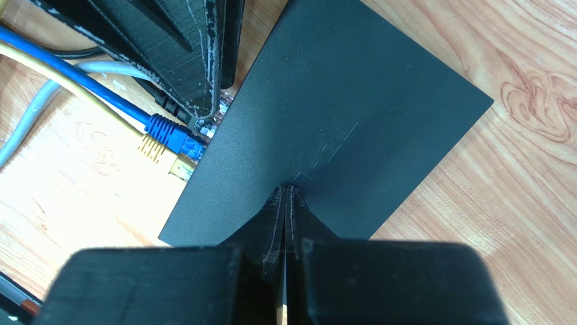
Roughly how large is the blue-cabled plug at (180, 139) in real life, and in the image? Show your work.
Real span: about 3.3 cm
Edges: (148, 119), (202, 154)
Apparent span = sqrt((202 - 148)^2 + (154 - 119)^2) = 64 px
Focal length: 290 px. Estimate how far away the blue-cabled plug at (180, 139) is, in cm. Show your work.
Depth = focal length * real span / apparent span = 290 * 3.3 / 64 = 15.0 cm
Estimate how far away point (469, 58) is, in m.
0.146
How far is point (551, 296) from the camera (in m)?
0.182
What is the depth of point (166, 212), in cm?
20.3
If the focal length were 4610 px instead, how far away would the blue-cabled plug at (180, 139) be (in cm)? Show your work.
Depth = focal length * real span / apparent span = 4610 * 3.3 / 64 = 237.7 cm
